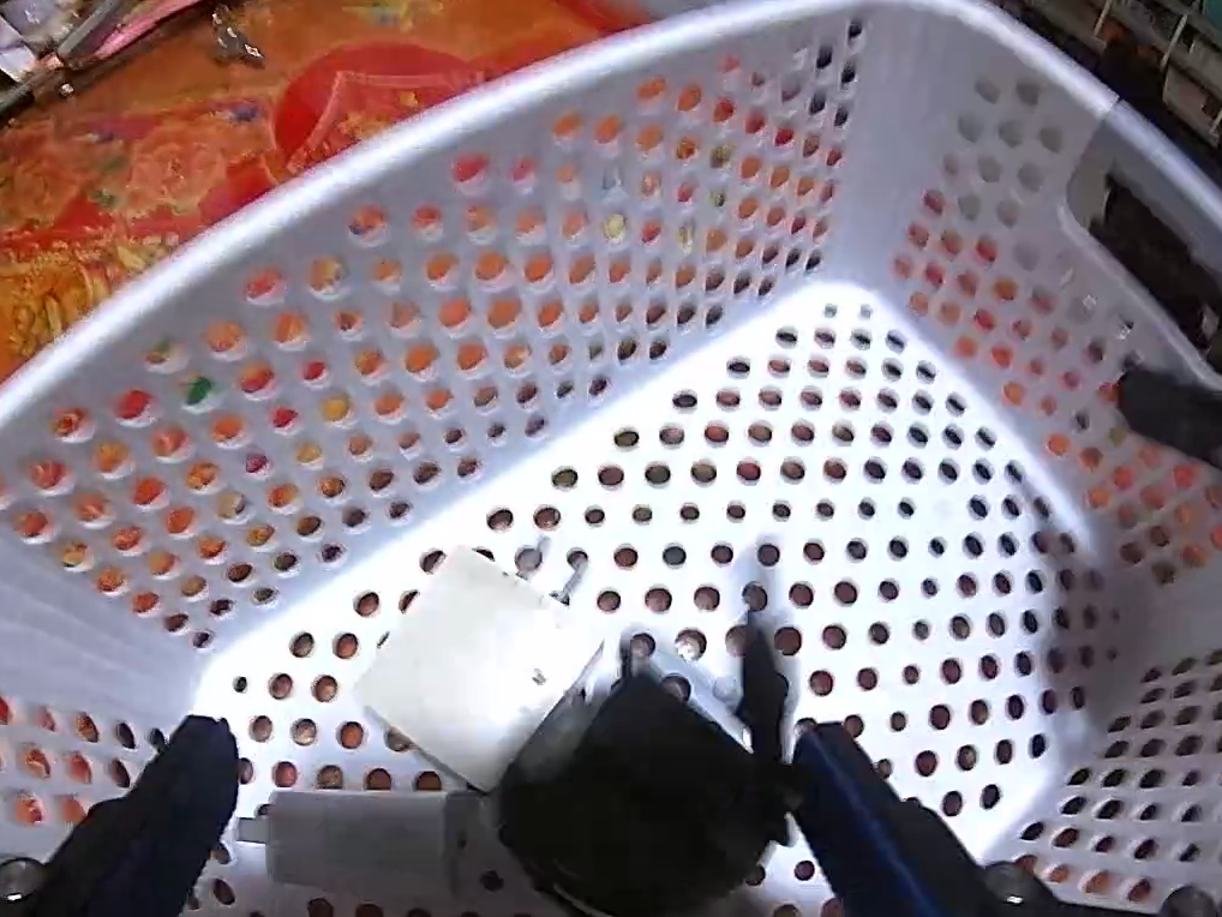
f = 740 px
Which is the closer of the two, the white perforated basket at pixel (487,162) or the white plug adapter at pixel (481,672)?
It's the white perforated basket.
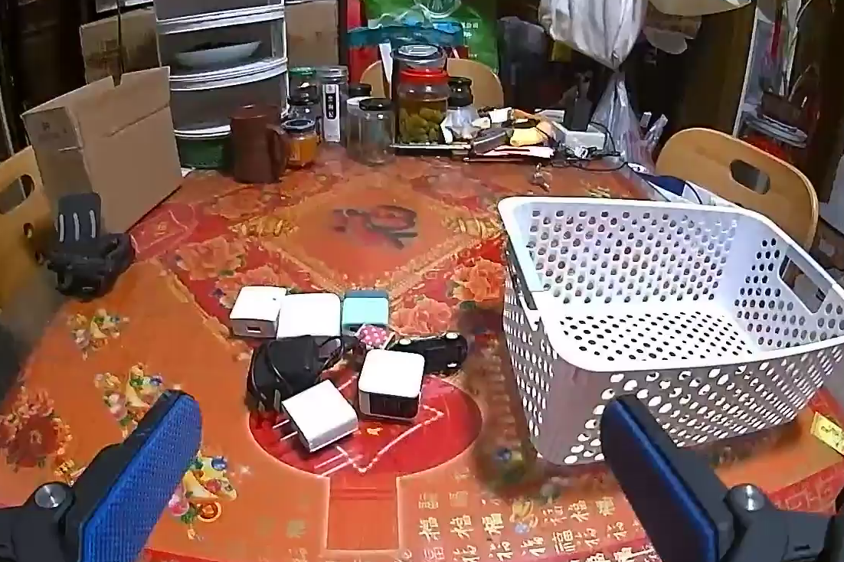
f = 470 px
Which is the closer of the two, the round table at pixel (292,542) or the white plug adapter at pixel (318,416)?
It's the round table.
